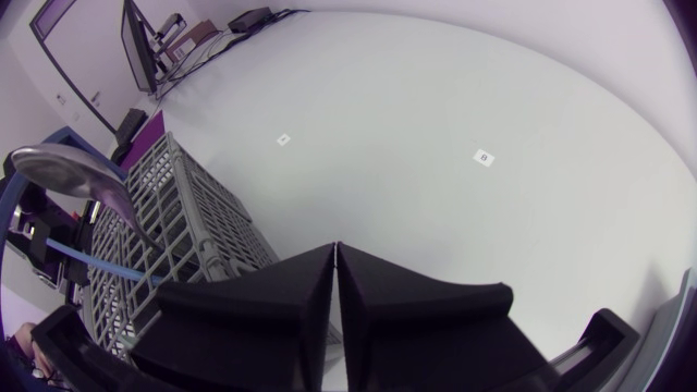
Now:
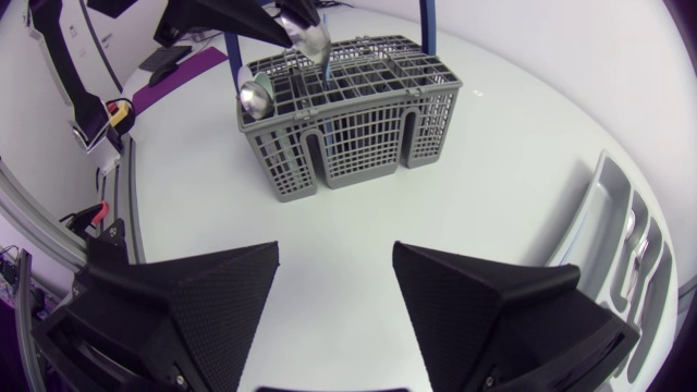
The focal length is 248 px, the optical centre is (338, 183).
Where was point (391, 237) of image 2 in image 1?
out of view
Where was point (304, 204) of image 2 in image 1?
out of view
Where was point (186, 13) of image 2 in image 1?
moved
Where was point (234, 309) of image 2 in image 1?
on the gripper
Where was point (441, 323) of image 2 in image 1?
on the gripper
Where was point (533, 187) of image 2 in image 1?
out of view
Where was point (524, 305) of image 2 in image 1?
on the gripper
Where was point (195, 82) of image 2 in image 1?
hidden
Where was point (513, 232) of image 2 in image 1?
out of view
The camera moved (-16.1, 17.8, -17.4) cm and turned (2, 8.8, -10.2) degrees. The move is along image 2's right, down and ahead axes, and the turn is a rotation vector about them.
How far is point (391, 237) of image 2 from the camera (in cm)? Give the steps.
In image 1: out of view, so can't triangulate
Depth ≈ 25.1 cm
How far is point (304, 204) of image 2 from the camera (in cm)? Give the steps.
In image 1: out of view, so can't triangulate
Depth ≈ 28.7 cm
